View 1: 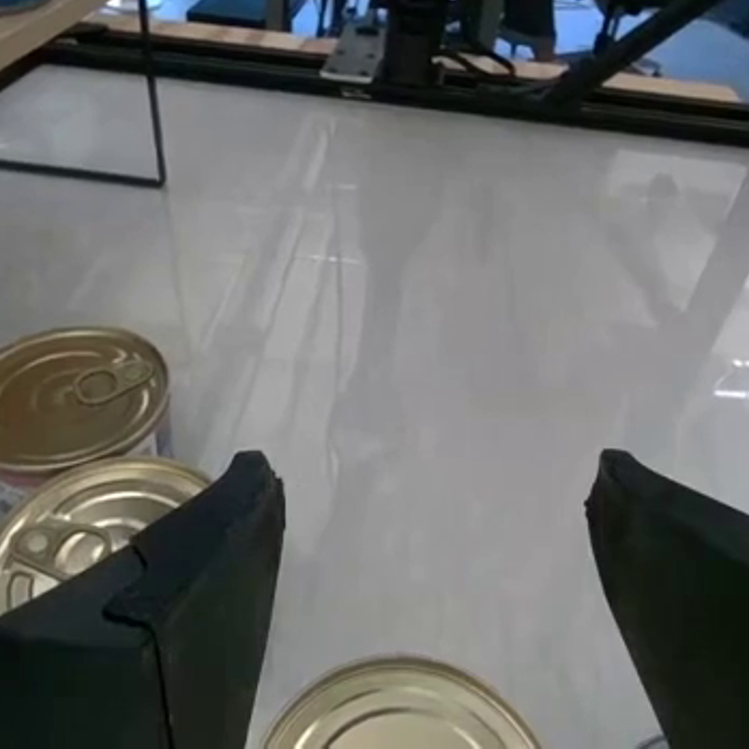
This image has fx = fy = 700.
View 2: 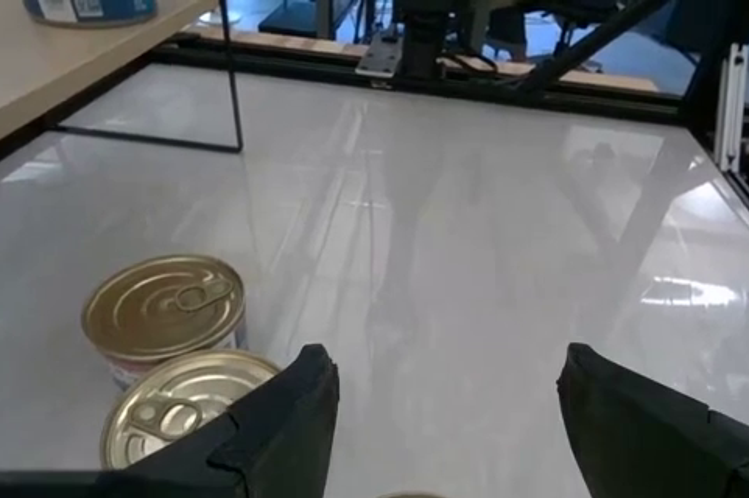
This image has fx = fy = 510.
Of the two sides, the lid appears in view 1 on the left.
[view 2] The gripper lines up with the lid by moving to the left.
